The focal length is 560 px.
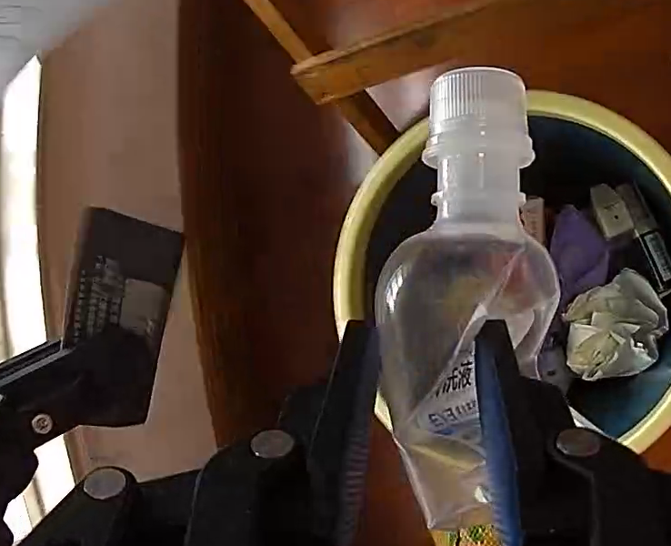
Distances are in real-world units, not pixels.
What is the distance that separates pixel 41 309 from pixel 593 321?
51.3 centimetres

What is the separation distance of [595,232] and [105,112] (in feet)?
1.845

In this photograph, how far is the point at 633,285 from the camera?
38.3cm

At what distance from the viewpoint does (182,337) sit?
0.699m

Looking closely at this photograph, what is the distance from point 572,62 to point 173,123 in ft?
1.698

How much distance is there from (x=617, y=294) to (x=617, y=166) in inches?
3.93

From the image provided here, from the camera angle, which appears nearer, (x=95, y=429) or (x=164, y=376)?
(x=95, y=429)

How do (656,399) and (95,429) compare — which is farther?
(95,429)

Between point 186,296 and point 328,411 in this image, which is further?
point 186,296

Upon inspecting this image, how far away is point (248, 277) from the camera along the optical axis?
0.790 metres

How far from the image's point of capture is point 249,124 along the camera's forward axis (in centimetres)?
77.3

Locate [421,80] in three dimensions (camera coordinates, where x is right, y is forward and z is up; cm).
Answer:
(9.7, 61.3, 22.1)

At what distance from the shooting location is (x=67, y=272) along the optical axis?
1.792 ft

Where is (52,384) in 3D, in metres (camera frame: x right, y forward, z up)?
(-0.083, 0.147, -0.035)

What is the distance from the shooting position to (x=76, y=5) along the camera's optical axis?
11.4 centimetres

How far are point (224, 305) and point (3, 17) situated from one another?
0.665 metres

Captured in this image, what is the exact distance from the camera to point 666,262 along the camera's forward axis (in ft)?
1.267

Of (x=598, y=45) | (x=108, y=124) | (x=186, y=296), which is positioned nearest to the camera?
(x=598, y=45)

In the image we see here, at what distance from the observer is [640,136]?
26.4 centimetres

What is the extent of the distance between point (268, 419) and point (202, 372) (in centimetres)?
13.2

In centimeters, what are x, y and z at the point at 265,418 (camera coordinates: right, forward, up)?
(-10.3, 78.4, -20.9)

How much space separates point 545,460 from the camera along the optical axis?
80mm

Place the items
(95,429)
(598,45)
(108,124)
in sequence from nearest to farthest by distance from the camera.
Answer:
(598,45), (95,429), (108,124)
